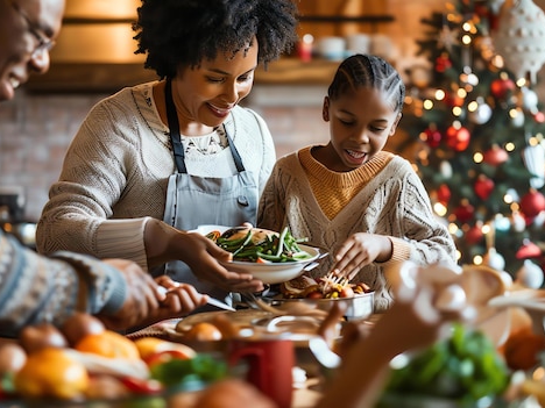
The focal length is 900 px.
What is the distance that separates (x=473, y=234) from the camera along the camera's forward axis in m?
5.13

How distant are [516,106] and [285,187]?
3141mm

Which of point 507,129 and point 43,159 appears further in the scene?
point 43,159

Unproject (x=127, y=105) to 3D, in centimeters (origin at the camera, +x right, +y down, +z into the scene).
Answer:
(-40, -27, 245)

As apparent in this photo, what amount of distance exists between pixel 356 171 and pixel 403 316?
4.99 ft

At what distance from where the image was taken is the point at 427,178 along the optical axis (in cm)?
530

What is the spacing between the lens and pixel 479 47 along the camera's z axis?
5.37 m

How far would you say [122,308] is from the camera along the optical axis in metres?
1.33

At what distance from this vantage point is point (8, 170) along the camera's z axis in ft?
21.1

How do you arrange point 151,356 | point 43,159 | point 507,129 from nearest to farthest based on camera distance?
point 151,356 < point 507,129 < point 43,159

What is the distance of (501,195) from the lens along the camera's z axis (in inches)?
202

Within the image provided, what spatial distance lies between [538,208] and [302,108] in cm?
198

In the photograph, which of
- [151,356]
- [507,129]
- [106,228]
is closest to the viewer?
[151,356]

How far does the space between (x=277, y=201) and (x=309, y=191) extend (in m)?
0.12

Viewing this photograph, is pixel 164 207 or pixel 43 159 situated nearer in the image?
pixel 164 207

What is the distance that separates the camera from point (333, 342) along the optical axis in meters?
1.52

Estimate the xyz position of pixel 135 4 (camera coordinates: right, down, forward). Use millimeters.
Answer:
(-976, -1429, 6403)

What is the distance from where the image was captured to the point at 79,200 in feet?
7.43

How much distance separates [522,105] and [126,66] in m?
2.66

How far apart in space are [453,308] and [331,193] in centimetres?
150

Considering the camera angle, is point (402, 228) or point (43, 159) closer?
point (402, 228)

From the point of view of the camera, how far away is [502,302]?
4.66ft

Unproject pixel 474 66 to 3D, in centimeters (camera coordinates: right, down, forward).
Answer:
(119, -81, 536)
